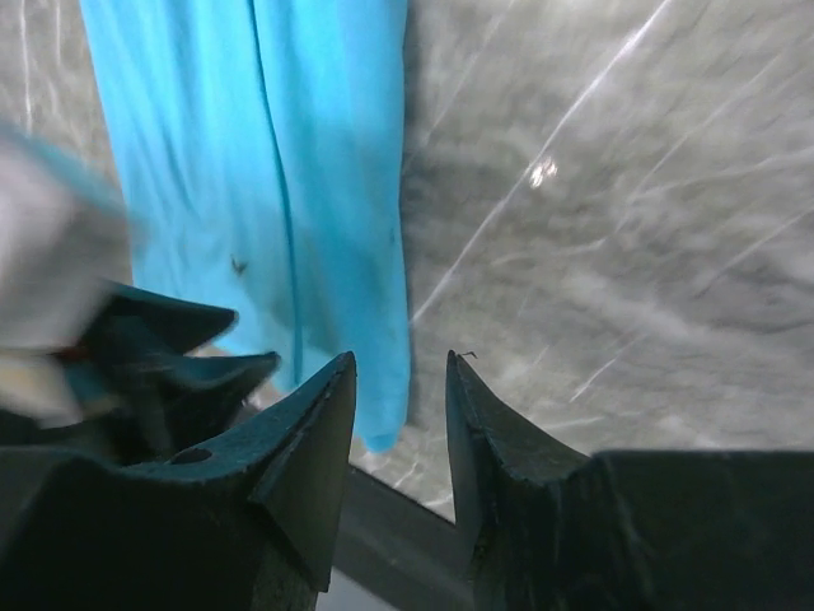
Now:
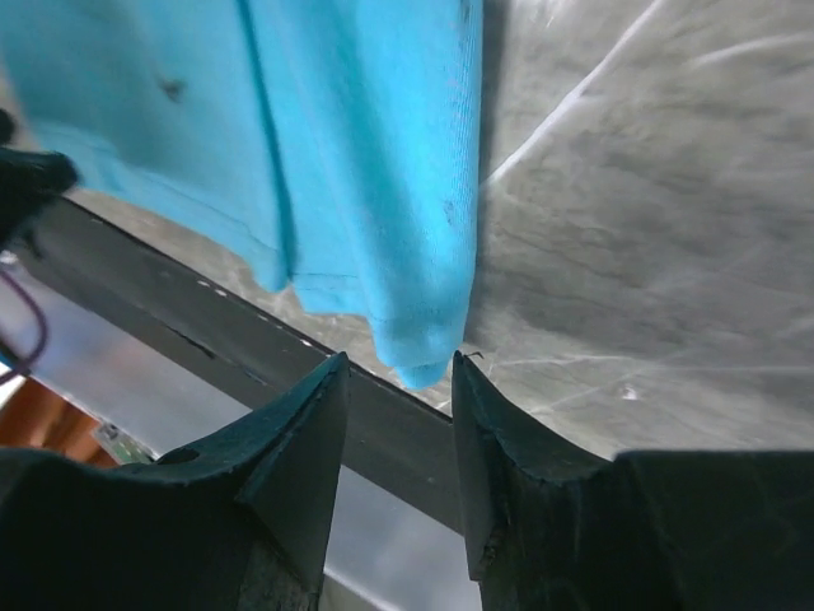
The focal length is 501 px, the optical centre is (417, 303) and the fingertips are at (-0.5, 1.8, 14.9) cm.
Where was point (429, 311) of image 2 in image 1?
[384, 395]
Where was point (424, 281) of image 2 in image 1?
[381, 377]
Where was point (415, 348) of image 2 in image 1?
[375, 421]
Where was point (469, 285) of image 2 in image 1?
[407, 380]
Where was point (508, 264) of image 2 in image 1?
[428, 367]
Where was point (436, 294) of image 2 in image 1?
[388, 384]
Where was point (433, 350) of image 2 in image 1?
[386, 424]
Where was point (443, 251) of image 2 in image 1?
[391, 358]
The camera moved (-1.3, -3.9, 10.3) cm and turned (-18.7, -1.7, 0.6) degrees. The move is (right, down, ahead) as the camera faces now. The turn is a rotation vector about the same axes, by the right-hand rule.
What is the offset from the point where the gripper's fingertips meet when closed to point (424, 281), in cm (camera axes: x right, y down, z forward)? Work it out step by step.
In image 1: (381, 377)
Lens distortion: small
With the camera's turn undone = (381, 377) rotated by (18.7, 1.7, -0.6) degrees = (396, 212)
Shift in y = 212 - 281 = -69 px
Pixels from centre = 212 - 303 = -91 px
Depth = (focal length · move down - pixels from centre · move ahead) / shift = (501 · (-3.9) - (-91) · 10.3) / (-69) = (-1953.9 - (-937.3)) / (-69) = -1016.6 / (-69) = 14.7 cm
Right of the camera = (x - centre x) · depth / focal length = (424 - 417) · 14.7 / 501 = 0.2 cm
Down from the camera = (y - centre y) · depth / focal length = (281 - 303) · 14.7 / 501 = -0.6 cm
From the fingertips = (right, down, depth) - fingertips = (0.2, -0.6, 14.7) - (-0.5, 1.8, 14.9) = (0.7, -2.4, -0.2) cm
Between the fingers? no
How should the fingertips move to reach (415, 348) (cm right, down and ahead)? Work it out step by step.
In image 1: (375, 421)
Lens distortion: small
With the camera's turn undone = (375, 421) rotated by (18.7, 1.7, -0.6) degrees = (391, 255)
Shift in y = 255 - 348 = -93 px
Pixels from centre = 255 - 303 = -48 px
Depth = (focal length · move down - pixels from centre · move ahead) / shift = (501 · (-3.9) - (-48) · 10.3) / (-93) = (-1953.9 - (-494.4)) / (-93) = -1459.5 / (-93) = 15.7 cm
Right of the camera = (x - centre x) · depth / focal length = (415 - 417) · 15.7 / 501 = -0.1 cm
Down from the camera = (y - centre y) · depth / focal length = (348 - 303) · 15.7 / 501 = 1.4 cm
From the fingertips = (right, down, depth) - fingertips = (-0.1, 1.4, 15.7) - (-0.5, 1.8, 14.9) = (0.4, -0.4, 0.8) cm
Between the fingers? maybe
